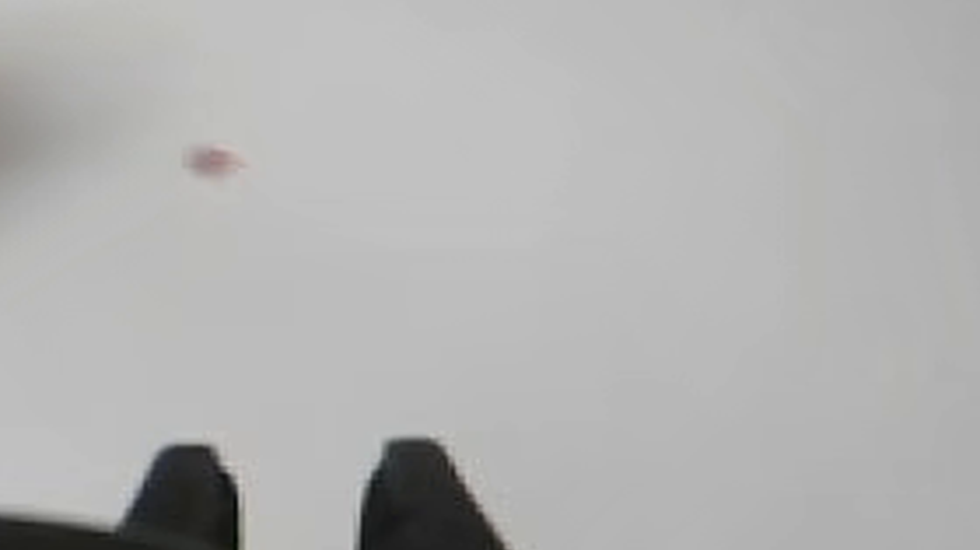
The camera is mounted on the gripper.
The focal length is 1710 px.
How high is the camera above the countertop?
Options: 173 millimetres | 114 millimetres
173 millimetres
